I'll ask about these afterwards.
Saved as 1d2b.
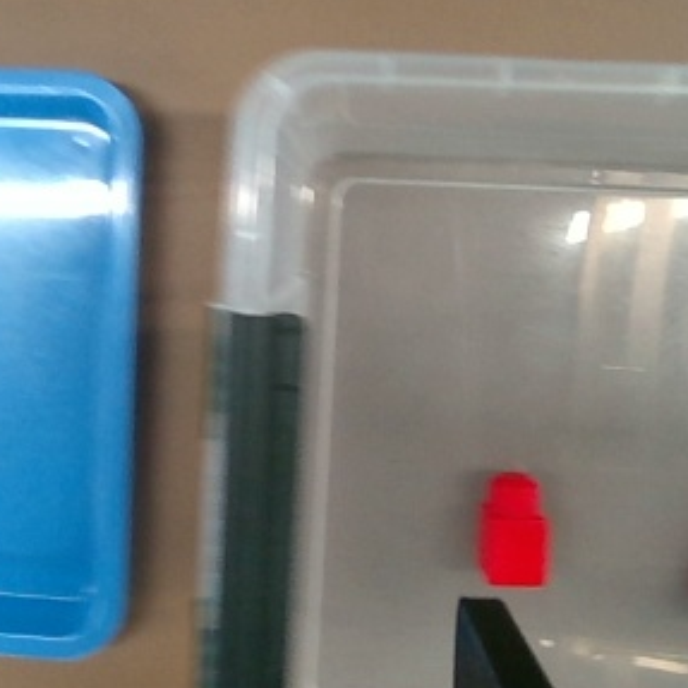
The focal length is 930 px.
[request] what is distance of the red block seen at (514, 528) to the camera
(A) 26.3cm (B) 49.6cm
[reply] B
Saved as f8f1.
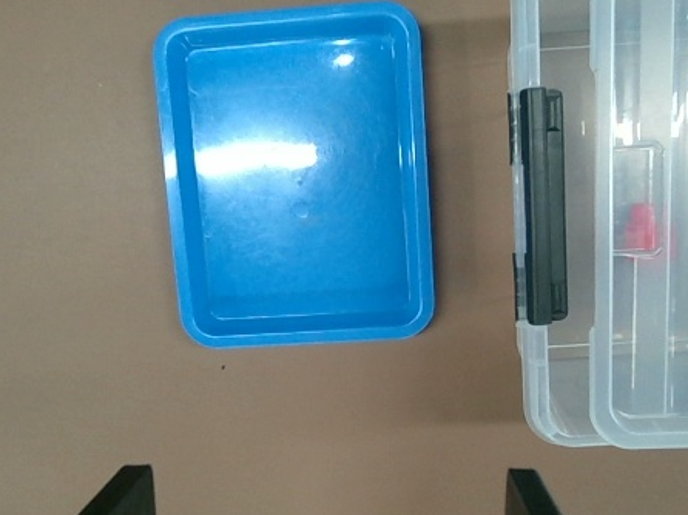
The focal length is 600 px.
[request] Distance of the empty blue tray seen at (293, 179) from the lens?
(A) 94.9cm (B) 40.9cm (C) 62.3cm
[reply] C
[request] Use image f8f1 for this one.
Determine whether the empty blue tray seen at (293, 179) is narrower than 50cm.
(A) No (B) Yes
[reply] B
